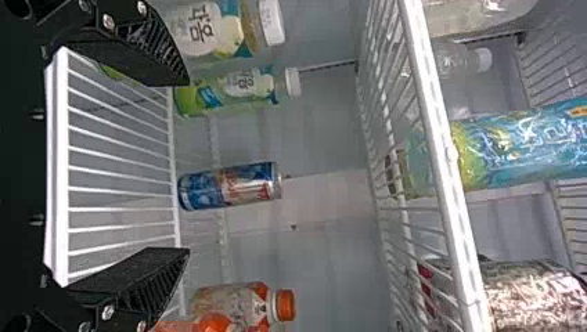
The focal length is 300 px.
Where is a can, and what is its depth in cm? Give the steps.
Position in the image: (241, 184)
Edges: (226, 167), (232, 205)
Apparent size = √((232 − 226)² + (205 − 167)²) = 38 px
True size ≈ 5.1 cm
Distance from the camera = focal length × true size / apparent size = 300 × 5.1 / 38 = 40.3 cm
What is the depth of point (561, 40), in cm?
44.1
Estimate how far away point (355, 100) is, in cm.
54.9
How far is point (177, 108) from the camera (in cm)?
42.5
